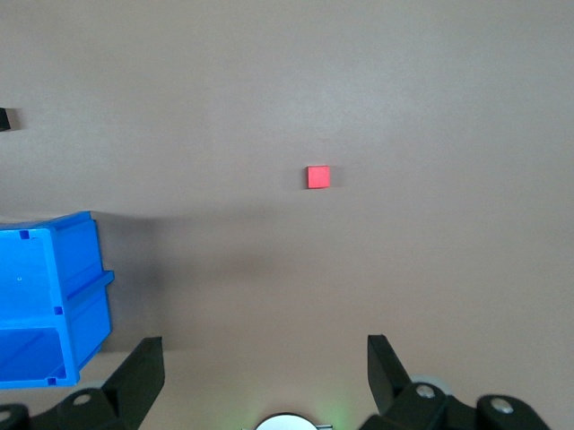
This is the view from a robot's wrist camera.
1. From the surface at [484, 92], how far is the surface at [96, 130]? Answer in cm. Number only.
67.1
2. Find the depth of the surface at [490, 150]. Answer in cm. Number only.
60.2
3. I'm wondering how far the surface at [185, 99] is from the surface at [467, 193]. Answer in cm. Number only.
52.2
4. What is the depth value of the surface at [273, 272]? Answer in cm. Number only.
64.7
